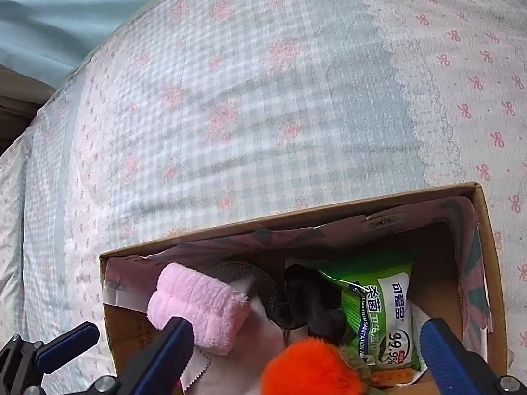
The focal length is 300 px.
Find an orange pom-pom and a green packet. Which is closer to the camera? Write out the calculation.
Orange pom-pom: at (310, 390), depth ≈ 16.8 cm
Green packet: at (374, 280), depth ≈ 20.5 cm
Depths: 16.8 < 20.5
Answer: orange pom-pom
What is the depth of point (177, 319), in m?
0.108
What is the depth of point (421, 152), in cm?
24.1
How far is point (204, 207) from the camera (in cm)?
31.5
